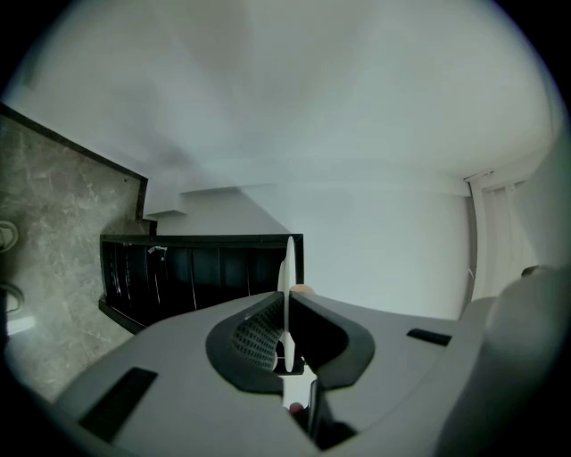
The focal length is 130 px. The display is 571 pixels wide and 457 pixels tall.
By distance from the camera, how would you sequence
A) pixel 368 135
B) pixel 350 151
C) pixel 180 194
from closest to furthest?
pixel 368 135
pixel 350 151
pixel 180 194

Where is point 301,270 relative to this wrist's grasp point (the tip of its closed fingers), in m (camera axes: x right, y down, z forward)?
(0.034, 0.061, 0.232)

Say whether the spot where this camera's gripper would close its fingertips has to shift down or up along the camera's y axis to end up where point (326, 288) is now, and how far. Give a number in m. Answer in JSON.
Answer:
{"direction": "down", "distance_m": 0.294}

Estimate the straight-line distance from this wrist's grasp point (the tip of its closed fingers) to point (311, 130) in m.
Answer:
0.596

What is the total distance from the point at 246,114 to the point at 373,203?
0.784m

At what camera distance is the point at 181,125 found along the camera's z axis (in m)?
0.391

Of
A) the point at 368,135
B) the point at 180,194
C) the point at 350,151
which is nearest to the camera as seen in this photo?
the point at 368,135

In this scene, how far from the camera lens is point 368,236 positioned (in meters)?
0.705

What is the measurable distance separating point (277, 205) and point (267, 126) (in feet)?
1.314

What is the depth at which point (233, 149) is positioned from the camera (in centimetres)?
60.7

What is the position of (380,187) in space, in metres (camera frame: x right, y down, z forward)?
(0.577, -0.238, 0.698)

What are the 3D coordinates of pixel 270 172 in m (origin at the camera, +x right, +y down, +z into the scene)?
(-0.078, -0.301, 0.708)

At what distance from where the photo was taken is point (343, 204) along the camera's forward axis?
72.5 cm

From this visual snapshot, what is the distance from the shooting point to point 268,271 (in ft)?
2.152

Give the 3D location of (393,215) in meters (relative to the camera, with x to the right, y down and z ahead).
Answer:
(0.672, -0.073, 0.699)

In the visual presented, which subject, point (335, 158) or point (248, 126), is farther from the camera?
point (335, 158)

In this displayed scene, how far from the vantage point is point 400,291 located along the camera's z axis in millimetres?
661

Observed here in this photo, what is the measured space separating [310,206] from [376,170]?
46.3 centimetres

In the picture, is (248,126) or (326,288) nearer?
(248,126)

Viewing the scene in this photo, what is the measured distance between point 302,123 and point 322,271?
718mm

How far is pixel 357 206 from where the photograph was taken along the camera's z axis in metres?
0.719

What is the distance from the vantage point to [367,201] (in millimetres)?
716

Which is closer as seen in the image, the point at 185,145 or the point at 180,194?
the point at 185,145

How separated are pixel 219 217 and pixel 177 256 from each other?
1.131ft

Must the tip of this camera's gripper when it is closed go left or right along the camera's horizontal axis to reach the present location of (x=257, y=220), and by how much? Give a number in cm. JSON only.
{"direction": "left", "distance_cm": 16.2}

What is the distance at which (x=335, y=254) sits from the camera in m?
0.714

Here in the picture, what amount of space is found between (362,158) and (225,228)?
86.9 cm
